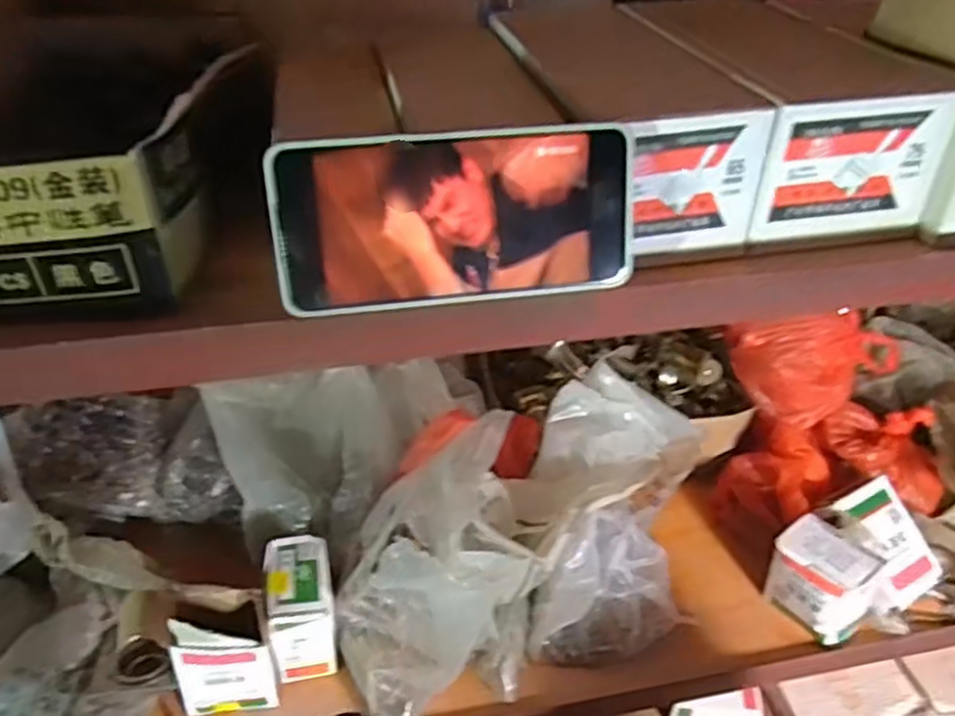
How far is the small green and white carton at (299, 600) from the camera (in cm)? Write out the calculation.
Endpoints: (294, 536), (305, 680)
Real span: about 12.4 cm
Span in the image = sqrt((305 - 294)^2 + (680 - 536)^2) = 144 px
Focal length: about 750 px
Distance from the camera = focal length * real span / span in the image = 750 * 12.4 / 144 = 64.6 cm
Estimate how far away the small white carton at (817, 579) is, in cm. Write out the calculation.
Endpoints: (775, 540), (871, 604)
Real span: about 10.2 cm
Span in the image = sqrt((871 - 775)^2 + (604 - 540)^2) = 115 px
Distance from the camera = focal length * real span / span in the image = 750 * 10.2 / 115 = 66.5 cm
